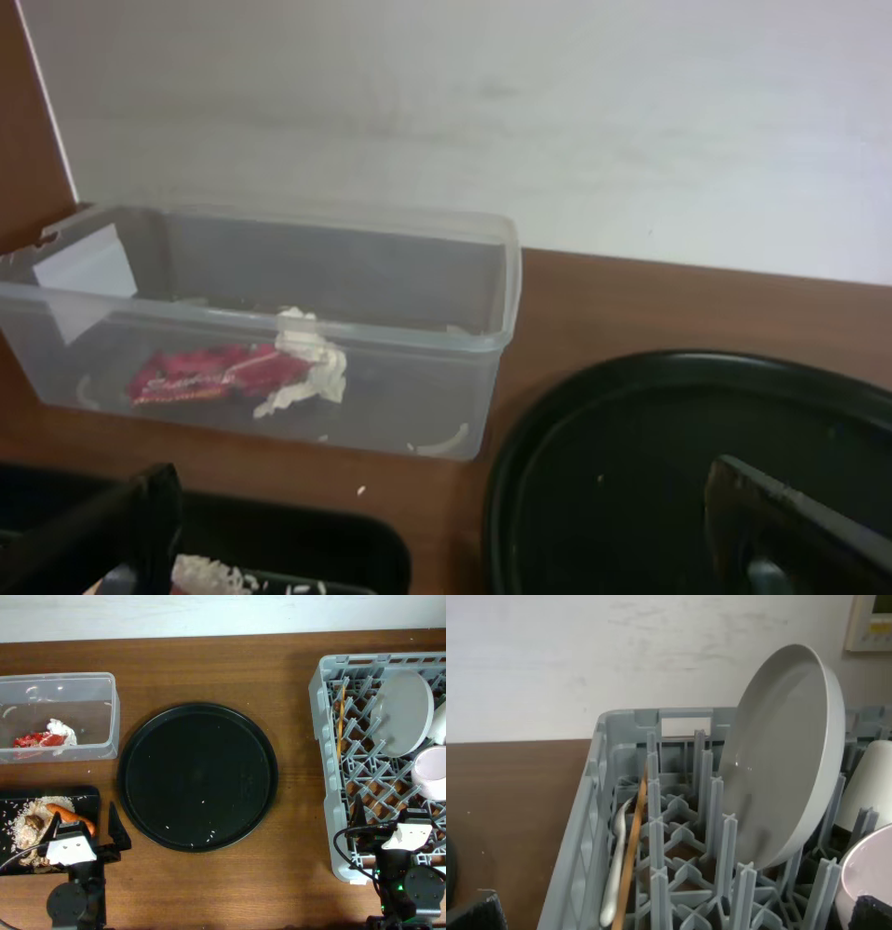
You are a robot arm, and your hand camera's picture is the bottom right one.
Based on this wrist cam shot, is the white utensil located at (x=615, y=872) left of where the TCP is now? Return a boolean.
true
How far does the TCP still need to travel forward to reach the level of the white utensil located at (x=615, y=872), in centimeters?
16.6 centimeters
